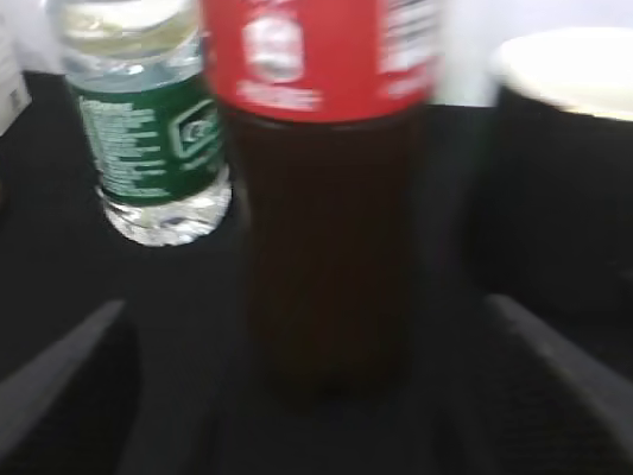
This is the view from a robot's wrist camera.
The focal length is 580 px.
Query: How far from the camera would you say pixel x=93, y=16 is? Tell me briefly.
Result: The camera is separated from pixel x=93, y=16 by 21.8 cm.
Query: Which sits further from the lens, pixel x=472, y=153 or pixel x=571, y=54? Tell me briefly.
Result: Between pixel x=472, y=153 and pixel x=571, y=54, the one that lies farther from the camera is pixel x=472, y=153.
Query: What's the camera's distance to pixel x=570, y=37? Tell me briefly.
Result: The distance between the lens and pixel x=570, y=37 is 25.6 cm.
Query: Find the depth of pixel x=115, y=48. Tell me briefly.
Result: The z-distance from the camera to pixel x=115, y=48 is 22.2 cm.
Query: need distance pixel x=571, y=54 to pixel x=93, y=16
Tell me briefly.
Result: The distance from pixel x=571, y=54 to pixel x=93, y=16 is 19.7 cm.
